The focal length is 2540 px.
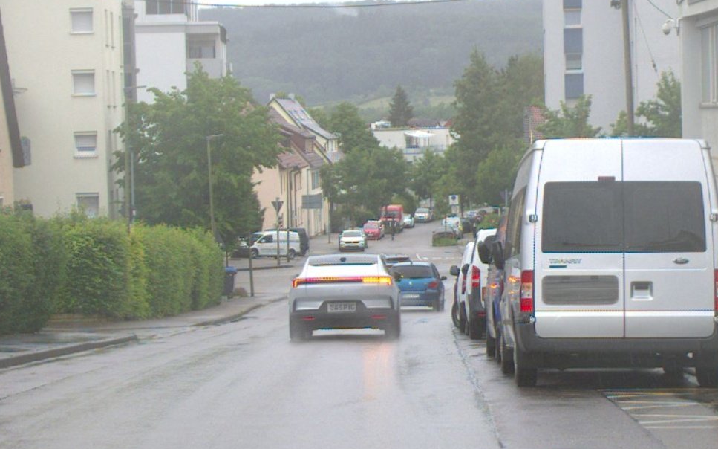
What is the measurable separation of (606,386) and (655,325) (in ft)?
4.02

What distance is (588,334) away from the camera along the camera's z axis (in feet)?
75.7

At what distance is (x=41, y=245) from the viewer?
45685 millimetres

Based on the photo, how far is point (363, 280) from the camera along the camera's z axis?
44.3 m

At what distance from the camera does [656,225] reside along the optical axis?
75.5 ft

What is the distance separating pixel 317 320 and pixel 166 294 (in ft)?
79.0

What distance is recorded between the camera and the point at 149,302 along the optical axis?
66111 mm

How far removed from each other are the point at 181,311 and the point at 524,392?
4895cm

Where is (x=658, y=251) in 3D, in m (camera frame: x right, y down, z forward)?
(2.71, 0.24, 23.03)

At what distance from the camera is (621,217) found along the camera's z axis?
23.1 meters

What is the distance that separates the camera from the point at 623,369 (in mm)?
23853

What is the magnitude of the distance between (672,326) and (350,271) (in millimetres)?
21474

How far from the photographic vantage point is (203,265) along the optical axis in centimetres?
7514

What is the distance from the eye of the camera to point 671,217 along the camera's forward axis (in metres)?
23.1

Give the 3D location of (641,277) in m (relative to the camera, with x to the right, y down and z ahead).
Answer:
(2.56, 0.48, 23.07)

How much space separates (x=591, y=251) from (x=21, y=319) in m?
24.0

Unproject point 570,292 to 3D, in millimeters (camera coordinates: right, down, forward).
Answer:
(1903, 605, 22876)
